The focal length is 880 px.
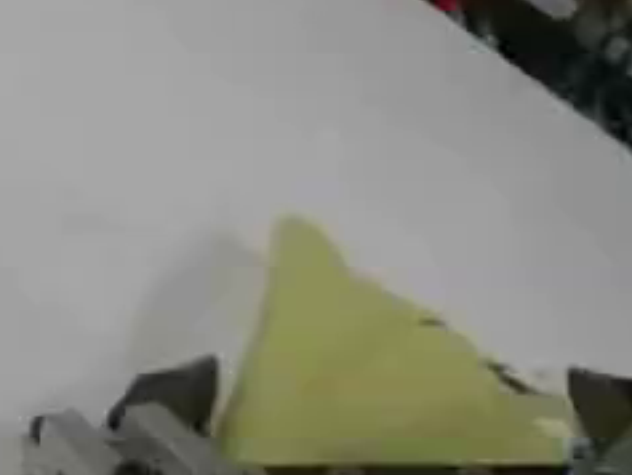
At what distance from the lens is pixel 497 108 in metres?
0.538

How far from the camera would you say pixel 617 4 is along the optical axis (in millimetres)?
1272

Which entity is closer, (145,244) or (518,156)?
(145,244)

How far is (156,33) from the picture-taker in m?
0.345

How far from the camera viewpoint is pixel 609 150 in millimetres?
628

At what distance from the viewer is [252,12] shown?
0.412m

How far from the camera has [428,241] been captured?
14.46 inches

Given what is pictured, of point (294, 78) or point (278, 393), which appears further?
point (294, 78)

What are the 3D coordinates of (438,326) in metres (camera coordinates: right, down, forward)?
(0.045, 0.032, 0.321)

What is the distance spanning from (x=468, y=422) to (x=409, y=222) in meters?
0.103

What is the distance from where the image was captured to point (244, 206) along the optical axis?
0.302m

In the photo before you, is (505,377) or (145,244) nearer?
(145,244)

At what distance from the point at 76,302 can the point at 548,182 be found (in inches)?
13.54

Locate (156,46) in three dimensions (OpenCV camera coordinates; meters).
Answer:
(-0.062, -0.074, 0.337)

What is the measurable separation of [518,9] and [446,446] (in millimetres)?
1331

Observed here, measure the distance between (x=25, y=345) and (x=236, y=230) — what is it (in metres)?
0.094

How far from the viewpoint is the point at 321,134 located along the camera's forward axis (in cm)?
37.4
